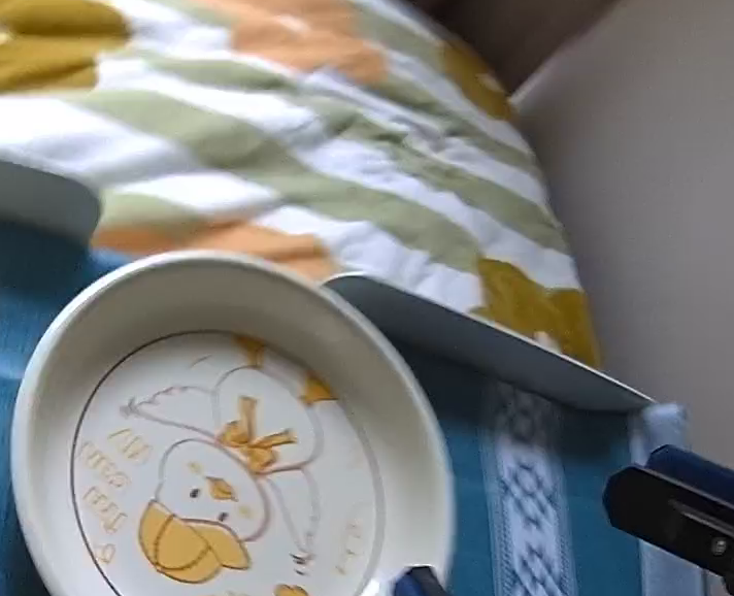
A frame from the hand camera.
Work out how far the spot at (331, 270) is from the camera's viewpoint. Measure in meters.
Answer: roughly 0.569 m
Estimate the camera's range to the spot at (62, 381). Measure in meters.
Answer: roughly 0.183 m
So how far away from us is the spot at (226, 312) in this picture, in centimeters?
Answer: roughly 24.3 cm
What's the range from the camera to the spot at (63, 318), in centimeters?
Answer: roughly 18.2 cm
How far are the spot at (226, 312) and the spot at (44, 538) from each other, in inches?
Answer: roughly 4.6 in
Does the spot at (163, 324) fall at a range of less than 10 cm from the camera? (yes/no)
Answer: no
